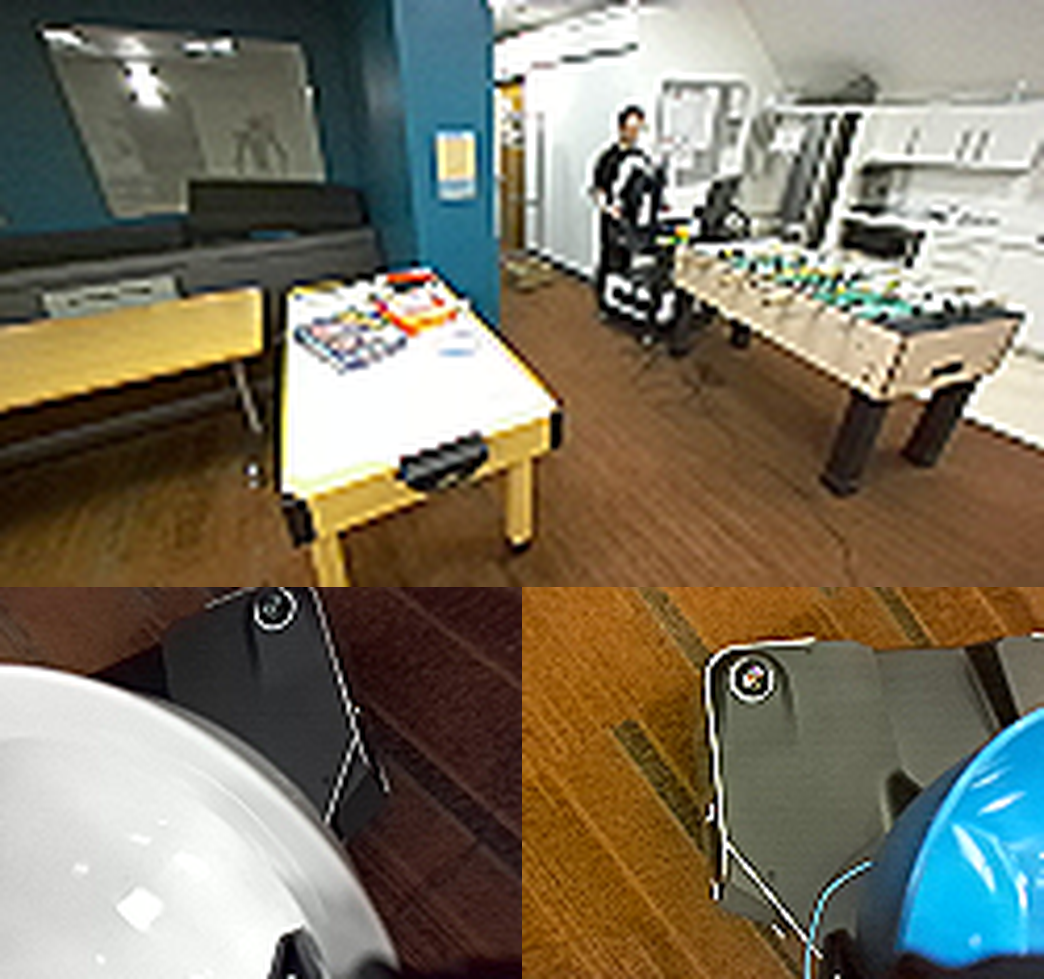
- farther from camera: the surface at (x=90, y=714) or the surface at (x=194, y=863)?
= surface at (x=194, y=863)
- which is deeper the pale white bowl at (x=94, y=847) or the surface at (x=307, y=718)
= surface at (x=307, y=718)
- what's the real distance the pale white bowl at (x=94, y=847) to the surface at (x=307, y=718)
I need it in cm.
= 35.1
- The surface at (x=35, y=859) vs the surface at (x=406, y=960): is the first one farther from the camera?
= no
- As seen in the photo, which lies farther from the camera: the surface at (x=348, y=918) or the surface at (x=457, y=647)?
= surface at (x=457, y=647)
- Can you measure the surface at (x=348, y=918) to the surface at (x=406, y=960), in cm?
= 67.7
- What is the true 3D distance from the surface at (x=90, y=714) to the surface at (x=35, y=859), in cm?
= 7.5
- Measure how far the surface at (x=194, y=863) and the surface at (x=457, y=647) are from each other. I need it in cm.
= 70.0
